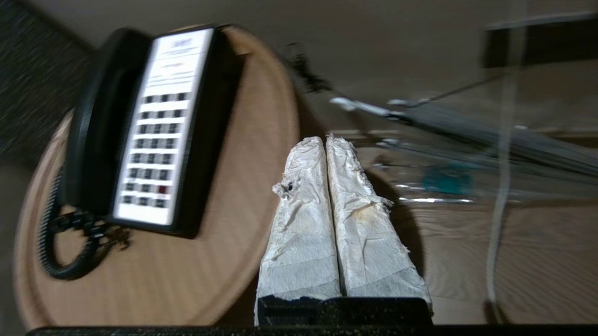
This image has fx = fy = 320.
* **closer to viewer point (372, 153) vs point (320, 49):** point (320, 49)
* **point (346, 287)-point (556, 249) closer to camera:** point (346, 287)
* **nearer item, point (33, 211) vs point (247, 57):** point (247, 57)
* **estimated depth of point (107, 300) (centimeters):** 31.4
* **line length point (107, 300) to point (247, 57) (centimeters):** 28.3
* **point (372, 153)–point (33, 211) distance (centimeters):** 73.0
